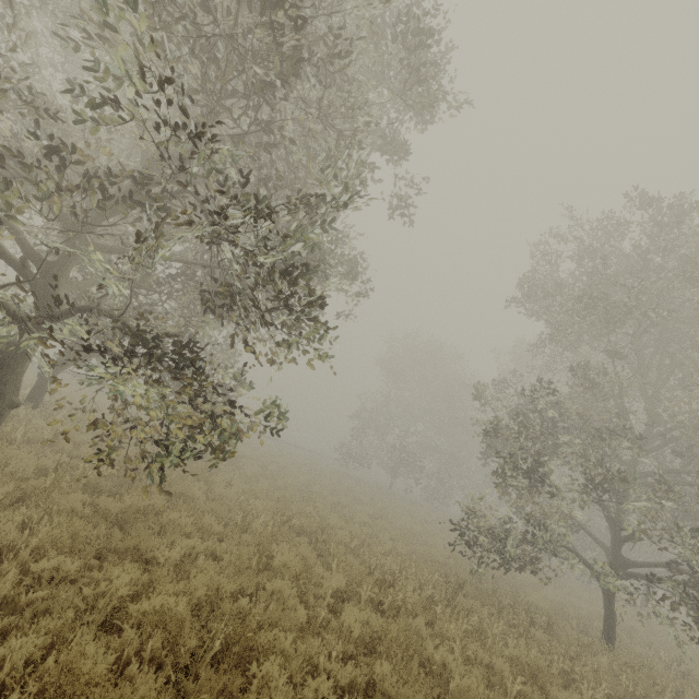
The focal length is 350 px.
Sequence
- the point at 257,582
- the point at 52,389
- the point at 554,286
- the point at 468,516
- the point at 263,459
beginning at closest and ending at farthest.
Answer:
1. the point at 52,389
2. the point at 257,582
3. the point at 468,516
4. the point at 554,286
5. the point at 263,459

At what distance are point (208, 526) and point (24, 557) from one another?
3451mm

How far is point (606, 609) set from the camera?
10781 millimetres

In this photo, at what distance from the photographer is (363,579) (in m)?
7.82

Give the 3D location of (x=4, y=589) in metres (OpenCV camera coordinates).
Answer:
(-3.66, 2.55, 3.71)

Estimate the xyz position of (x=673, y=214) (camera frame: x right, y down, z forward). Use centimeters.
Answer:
(928, -387, 1002)

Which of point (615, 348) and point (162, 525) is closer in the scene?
point (162, 525)

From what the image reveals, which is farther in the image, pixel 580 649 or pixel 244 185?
pixel 580 649

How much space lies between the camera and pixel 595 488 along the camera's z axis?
948cm

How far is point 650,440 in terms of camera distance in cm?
1234

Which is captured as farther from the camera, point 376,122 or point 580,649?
point 580,649

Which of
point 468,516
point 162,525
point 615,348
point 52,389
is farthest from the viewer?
point 615,348

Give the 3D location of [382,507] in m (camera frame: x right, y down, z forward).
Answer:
(2.06, 9.76, 21.61)

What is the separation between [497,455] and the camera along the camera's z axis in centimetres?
1027

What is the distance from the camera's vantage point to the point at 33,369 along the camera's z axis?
838 inches

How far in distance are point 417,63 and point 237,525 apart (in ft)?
39.0

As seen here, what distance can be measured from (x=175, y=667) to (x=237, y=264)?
4.96 meters

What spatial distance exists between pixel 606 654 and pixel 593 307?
9472mm

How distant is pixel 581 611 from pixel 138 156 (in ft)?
80.3

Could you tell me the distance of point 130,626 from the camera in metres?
4.23

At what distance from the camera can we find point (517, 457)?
10734 millimetres

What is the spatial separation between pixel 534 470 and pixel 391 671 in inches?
279

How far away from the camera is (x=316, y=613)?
6.30m
